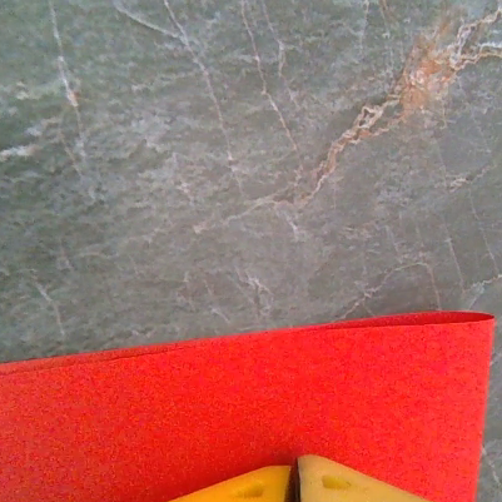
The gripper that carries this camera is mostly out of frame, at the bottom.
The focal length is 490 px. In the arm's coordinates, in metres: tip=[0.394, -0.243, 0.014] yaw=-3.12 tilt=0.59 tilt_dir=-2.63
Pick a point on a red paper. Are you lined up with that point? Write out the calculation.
Red paper: at (45, 450)
Where the gripper would land: (289, 483)
Gap right in the image ≈ -0.041 m
Gap up in the image ≈ 0.019 m
Image right, in the arm's axes = (cos(yaw), sin(yaw)) = (cos(-3.12), sin(-3.12)) = (-1.000, -0.022)
Image up, in the arm's axes = (-sin(yaw), cos(yaw)) = (0.022, -1.000)
Move = gap right · image right + gap up · image up = -0.041 · (-1.000, -0.022) + 0.019 · (0.022, -1.000) = (0.041, -0.018) m
Goal = tip + move = (0.394, -0.243) + (0.041, -0.018) = (0.435, -0.261) m
Distance to move = √(0.041² + (-0.018)²) = 0.045 m
Lined up (within 0.02 m)? 0.045 ≥ 0.02, so no
